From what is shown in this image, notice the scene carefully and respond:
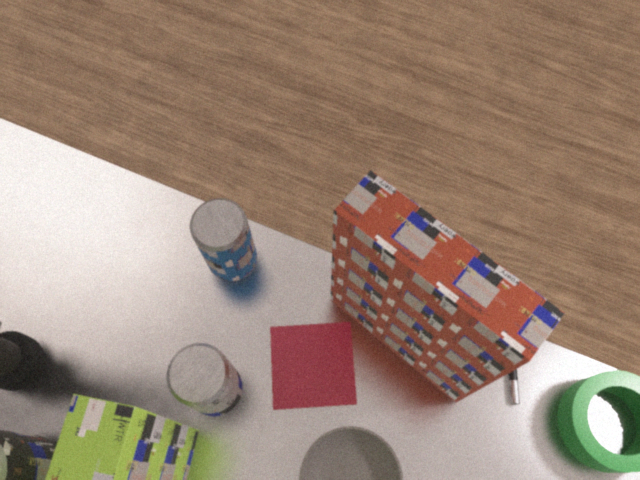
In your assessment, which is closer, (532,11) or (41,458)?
(41,458)

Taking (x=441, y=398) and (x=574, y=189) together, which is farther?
(x=574, y=189)

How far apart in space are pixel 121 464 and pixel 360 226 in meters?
0.268

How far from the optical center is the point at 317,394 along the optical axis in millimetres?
755

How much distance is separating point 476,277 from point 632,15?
5.828 ft

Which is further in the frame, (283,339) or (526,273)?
(526,273)

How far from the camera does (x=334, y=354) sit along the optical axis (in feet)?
2.532

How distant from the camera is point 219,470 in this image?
2.384ft

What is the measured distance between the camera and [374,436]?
0.715 meters

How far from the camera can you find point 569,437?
0.715 m

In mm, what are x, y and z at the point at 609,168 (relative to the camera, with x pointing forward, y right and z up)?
(1716, 801, 198)

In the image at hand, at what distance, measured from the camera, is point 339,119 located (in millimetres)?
1777

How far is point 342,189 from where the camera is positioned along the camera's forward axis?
66.85 inches

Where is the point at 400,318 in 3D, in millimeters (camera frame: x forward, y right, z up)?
(640, 83, -81)

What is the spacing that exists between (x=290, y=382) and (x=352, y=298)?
0.138m

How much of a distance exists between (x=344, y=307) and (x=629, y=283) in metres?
1.125

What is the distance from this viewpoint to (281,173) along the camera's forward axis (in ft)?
5.632
